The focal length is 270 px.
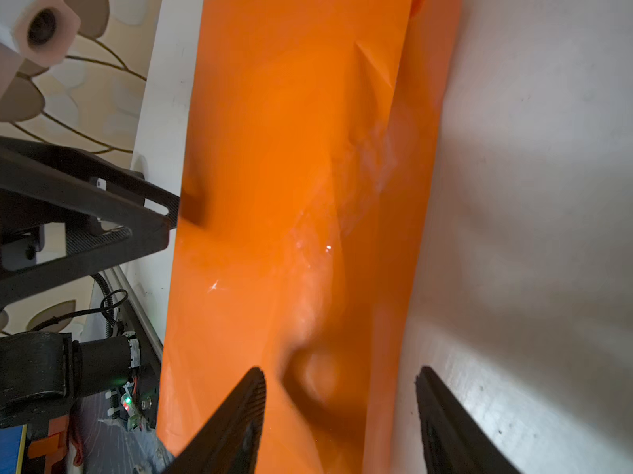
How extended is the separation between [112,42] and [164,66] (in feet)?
0.571

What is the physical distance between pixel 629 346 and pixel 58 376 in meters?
0.502

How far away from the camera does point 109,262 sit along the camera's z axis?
0.147 metres

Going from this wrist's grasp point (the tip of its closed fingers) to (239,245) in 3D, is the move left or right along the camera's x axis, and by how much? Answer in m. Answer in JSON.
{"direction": "left", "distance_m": 0.045}

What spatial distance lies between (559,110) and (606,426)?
0.119 m

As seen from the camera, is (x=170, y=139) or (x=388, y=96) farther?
(x=170, y=139)

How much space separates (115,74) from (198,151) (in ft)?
1.818

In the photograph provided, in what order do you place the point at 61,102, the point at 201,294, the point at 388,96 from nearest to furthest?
the point at 388,96
the point at 201,294
the point at 61,102

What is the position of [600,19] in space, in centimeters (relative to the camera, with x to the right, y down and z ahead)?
(11.7, -8.4, 9.8)

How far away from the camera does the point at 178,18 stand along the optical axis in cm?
41.7

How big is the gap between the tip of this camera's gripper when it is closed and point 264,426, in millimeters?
49

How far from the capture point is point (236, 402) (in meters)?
0.078

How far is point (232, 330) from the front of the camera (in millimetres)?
136

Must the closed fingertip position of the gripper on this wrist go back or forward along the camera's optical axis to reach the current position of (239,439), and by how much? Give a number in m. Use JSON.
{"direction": "back", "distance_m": 0.018}

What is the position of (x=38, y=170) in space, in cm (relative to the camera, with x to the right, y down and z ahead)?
(-11.2, -2.5, 11.7)

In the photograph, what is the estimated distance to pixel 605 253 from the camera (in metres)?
0.095

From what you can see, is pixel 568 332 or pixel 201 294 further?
pixel 201 294

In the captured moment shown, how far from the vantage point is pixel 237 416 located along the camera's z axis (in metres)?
0.075

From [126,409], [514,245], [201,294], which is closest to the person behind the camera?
[514,245]

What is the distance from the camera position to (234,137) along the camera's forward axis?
0.131m

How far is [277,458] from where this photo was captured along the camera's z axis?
11.6 cm

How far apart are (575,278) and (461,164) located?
0.067 metres

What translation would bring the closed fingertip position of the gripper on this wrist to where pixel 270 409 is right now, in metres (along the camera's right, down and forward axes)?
(-0.028, 0.021, 0.023)

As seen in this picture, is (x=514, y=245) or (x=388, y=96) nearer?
(x=388, y=96)

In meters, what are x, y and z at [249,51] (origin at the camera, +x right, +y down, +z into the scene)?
(-0.030, -0.080, 0.124)

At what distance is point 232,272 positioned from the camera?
0.441ft

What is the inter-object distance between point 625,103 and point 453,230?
0.254ft
